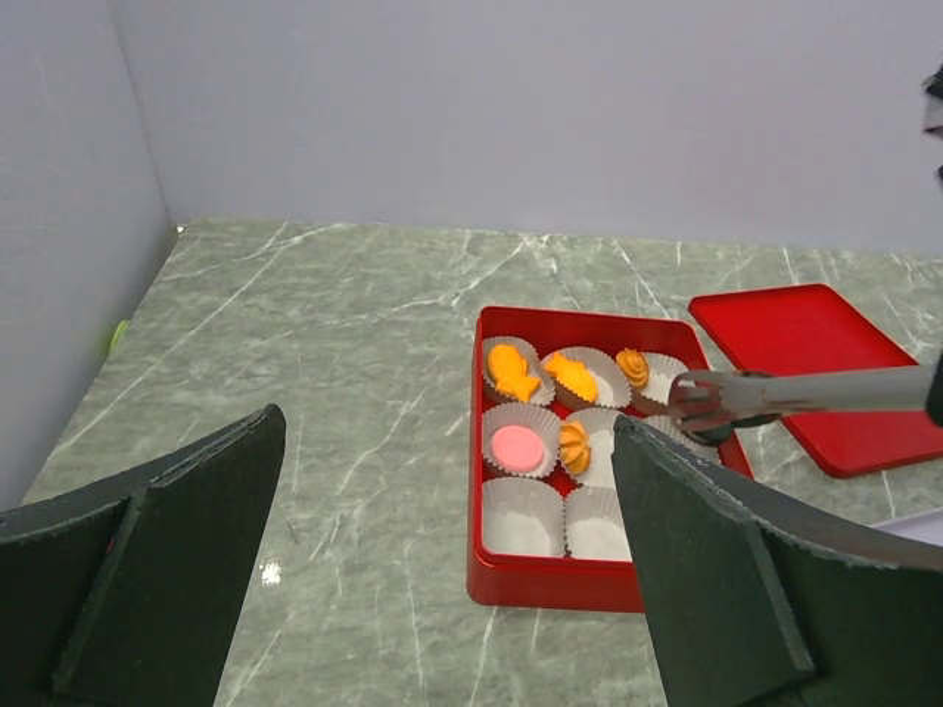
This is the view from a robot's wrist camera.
camera frame (x right, y down, z forward): where is the pink cookie relative to the fingertip point, in mm?
47, 59, 327
